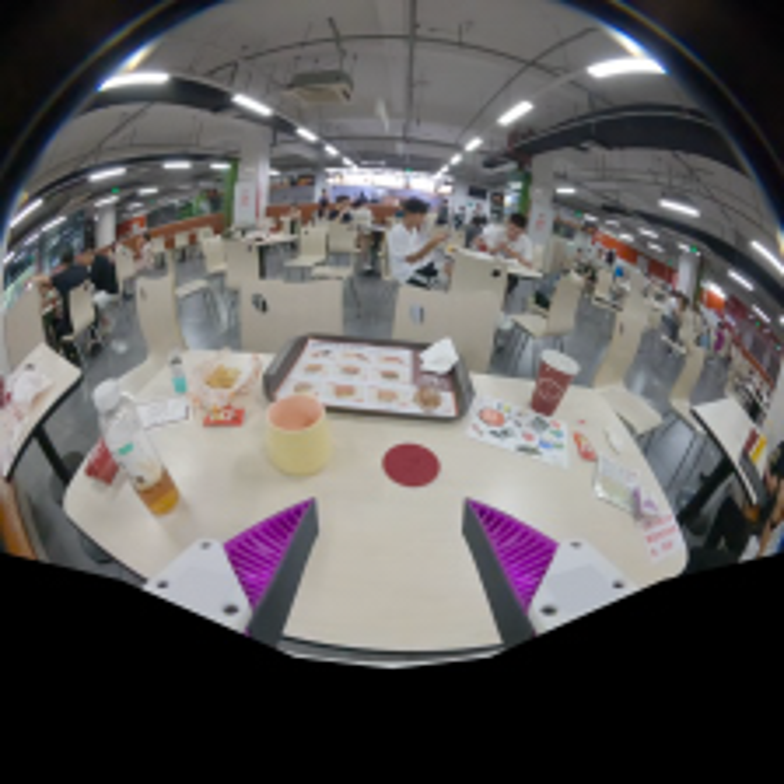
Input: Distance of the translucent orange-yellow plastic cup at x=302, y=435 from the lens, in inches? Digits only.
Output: 15.5
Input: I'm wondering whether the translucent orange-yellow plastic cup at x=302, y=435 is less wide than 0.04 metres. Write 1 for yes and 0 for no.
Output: 0
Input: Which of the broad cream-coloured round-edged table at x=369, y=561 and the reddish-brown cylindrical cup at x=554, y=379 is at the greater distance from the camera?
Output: reddish-brown cylindrical cup
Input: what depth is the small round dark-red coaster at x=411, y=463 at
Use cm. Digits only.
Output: 47.5
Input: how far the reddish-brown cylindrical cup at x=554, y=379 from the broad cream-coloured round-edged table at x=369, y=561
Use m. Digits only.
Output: 0.482
